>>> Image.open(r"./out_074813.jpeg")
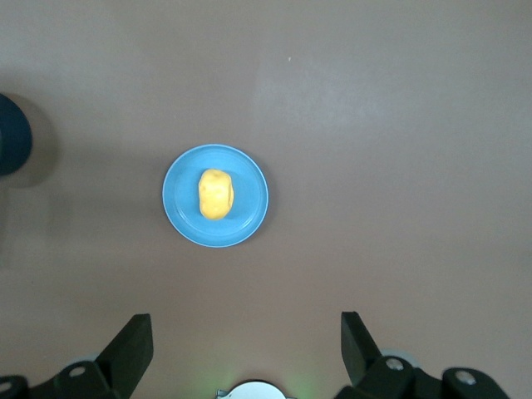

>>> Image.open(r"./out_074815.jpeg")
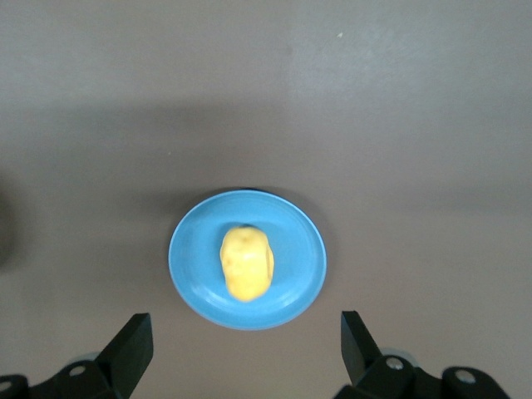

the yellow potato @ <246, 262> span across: 6 cm.
